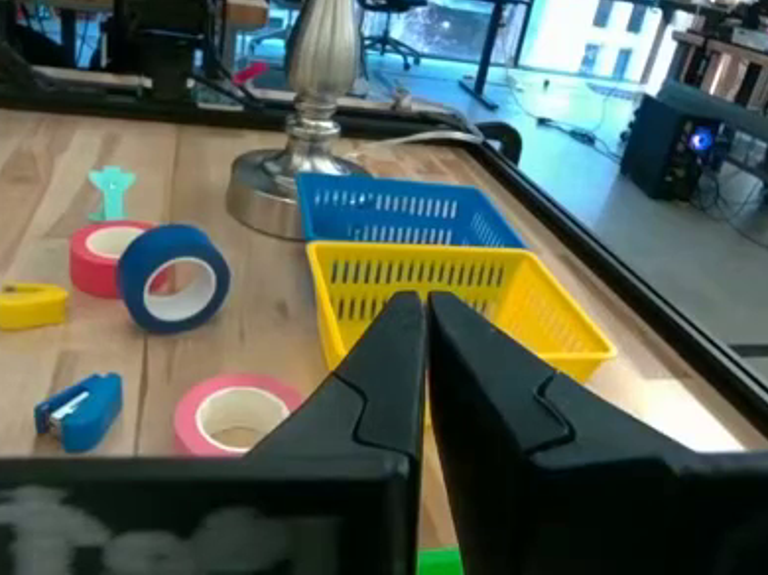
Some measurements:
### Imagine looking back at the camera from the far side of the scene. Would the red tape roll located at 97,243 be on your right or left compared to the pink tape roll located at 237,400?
right

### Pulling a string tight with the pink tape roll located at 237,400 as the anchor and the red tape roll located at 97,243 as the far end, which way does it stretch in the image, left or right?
left

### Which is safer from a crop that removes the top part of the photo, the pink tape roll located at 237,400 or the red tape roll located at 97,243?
the pink tape roll

